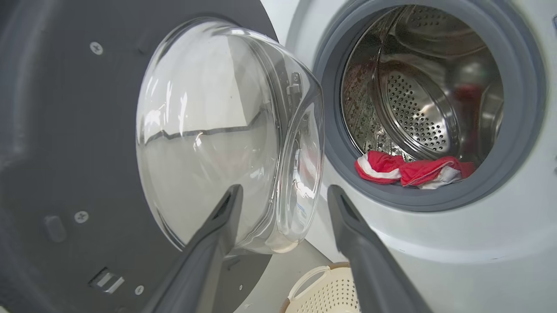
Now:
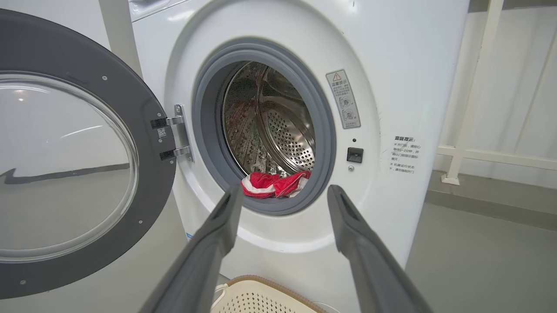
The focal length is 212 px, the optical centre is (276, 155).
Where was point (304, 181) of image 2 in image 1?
[449, 171]
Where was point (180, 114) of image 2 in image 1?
[297, 82]
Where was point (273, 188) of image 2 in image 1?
[398, 174]
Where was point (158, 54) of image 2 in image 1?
[278, 10]
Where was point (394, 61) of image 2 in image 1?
out of view
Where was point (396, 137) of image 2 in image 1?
out of view
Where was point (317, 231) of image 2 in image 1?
[467, 242]
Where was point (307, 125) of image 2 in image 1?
[446, 91]
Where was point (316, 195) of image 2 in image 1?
[480, 196]
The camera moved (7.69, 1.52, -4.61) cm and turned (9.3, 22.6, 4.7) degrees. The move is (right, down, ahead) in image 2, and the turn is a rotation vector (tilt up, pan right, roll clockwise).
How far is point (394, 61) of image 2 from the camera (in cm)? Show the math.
Match in image 1: out of view, so can't triangulate
Estimated depth ≈ 24.0 cm
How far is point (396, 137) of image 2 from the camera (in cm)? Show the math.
Match in image 1: out of view, so can't triangulate
Estimated depth ≈ 26.5 cm
